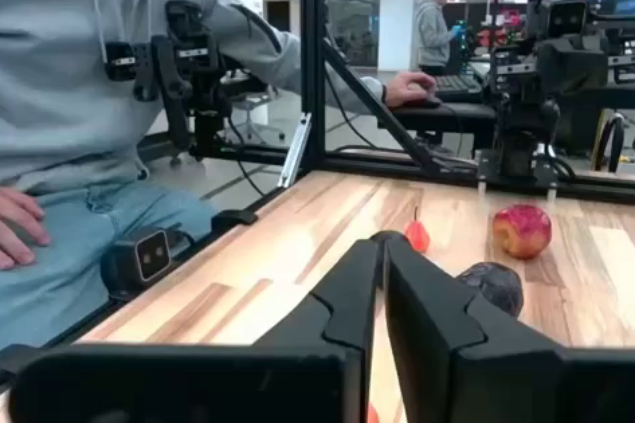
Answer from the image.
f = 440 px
How far do the fingertips need to slide left or right to match up with the fruit at <521, 227>?
Answer: 191 millimetres right
If the end effector travels 700 millimetres straight along where it's pointed, does it stop short of the fruit at <521, 227>?
Answer: No
